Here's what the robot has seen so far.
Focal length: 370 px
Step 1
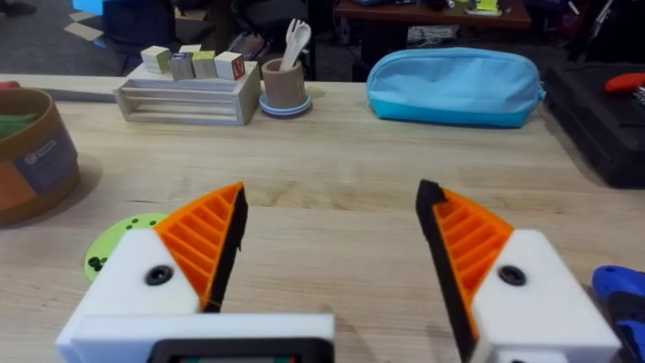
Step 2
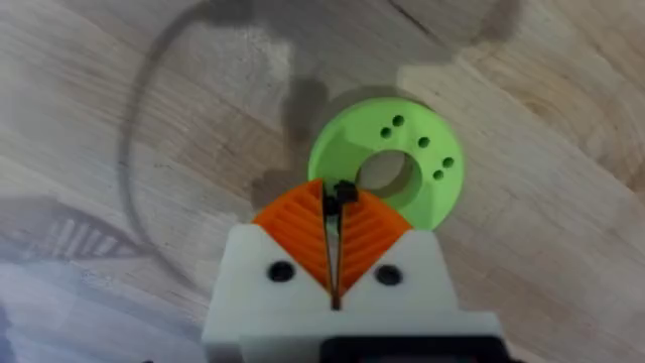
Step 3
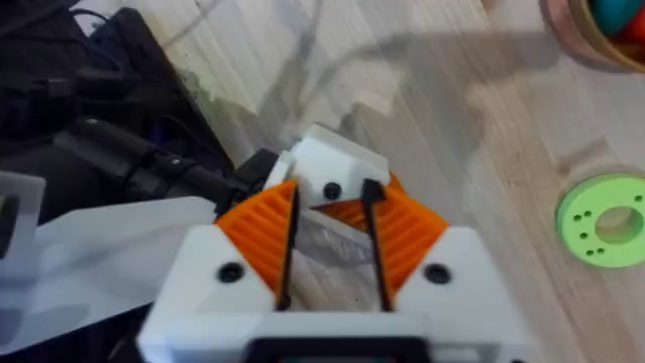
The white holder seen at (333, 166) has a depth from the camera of 19.7 centimetres.
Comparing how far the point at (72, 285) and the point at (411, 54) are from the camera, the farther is the point at (411, 54).
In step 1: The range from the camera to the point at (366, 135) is 51.2 centimetres.
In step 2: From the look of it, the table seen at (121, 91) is 19.4 centimetres from the camera.
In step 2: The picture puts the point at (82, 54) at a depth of 18.6 centimetres.
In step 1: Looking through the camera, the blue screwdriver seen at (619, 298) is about 28.4 centimetres away.
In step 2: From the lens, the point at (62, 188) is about 20.9 centimetres away.
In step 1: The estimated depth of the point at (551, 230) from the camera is 37.5 centimetres.
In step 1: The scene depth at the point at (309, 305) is 31.4 centimetres.
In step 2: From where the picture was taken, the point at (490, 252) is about 25.1 centimetres away.
